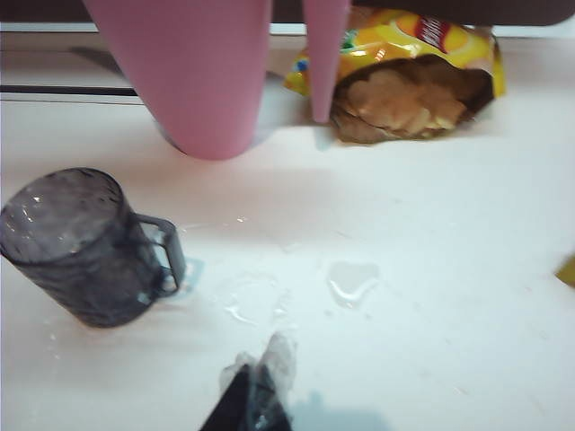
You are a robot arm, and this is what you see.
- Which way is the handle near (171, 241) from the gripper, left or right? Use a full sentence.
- To grasp the handle near (171, 241), the jaws have to slide left.
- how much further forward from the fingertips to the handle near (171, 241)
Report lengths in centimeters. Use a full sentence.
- Looking down the gripper's axis, the fingertips are behind the handle near (171, 241) by 17.5 cm.
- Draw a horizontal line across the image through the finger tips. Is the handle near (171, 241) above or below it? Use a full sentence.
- In the image, the handle near (171, 241) is above the finger tips.
